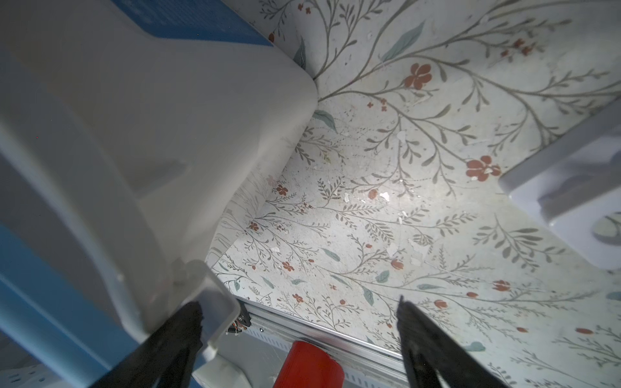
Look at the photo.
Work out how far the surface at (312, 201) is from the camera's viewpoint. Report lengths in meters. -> Estimated at 0.241 m.
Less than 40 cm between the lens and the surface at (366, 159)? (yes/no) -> Yes
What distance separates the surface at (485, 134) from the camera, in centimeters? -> Looks like 14.4 cm.
